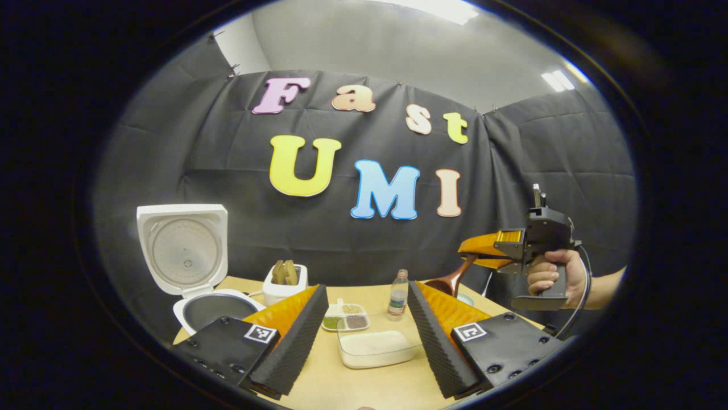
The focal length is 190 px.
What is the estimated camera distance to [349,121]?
0.874 meters

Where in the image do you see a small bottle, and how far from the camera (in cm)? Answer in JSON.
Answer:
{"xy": [398, 295], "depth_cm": 52.4}

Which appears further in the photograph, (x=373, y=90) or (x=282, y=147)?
(x=373, y=90)

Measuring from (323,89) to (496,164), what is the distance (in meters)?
1.233

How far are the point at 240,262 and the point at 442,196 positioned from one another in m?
1.191

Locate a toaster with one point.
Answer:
[282,295]

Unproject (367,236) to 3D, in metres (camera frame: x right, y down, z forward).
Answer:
(0.010, 0.163, 0.899)

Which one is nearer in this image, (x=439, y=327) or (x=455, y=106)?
(x=439, y=327)

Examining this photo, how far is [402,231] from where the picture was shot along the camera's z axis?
943mm

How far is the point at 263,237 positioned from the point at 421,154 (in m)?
0.987

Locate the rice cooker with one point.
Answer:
(196, 285)

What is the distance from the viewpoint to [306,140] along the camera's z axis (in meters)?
0.821

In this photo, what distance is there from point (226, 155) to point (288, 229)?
0.556 meters

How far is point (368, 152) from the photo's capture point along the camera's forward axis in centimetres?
90.2

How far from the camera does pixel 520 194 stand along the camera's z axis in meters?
0.787

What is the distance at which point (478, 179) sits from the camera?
3.376 ft

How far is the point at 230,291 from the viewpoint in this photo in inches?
15.04

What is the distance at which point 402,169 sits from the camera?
37.12 inches

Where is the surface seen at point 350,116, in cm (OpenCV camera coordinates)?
(-7.9, -56.2, 87.4)

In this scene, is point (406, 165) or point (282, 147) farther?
point (406, 165)
